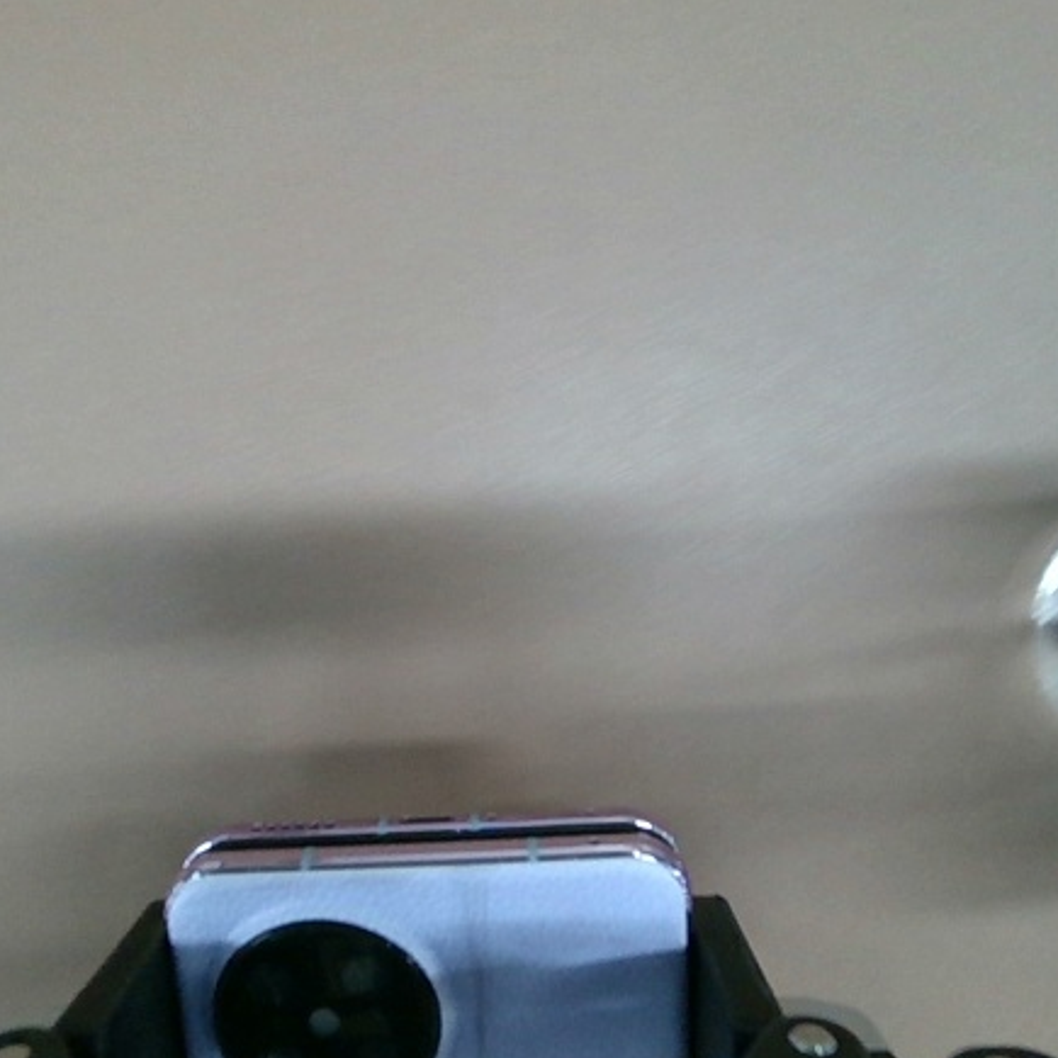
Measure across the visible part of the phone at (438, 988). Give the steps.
True size ~ 7.2 cm
Edge pixels: (182, 992), (688, 986)
Apparent size = sqrt((688 - 182)**2 + (992 - 986)**2) = 506 px
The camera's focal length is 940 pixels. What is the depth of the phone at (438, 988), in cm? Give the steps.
Distance = focal length * true size / apparent size = 940 * 7.2 / 506 = 13.4 cm
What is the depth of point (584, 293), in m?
0.209
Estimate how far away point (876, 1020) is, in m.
0.221
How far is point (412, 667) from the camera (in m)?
0.215
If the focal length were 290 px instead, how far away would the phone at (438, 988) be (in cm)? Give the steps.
Distance = focal length * true size / apparent size = 290 * 7.2 / 506 = 4.1 cm
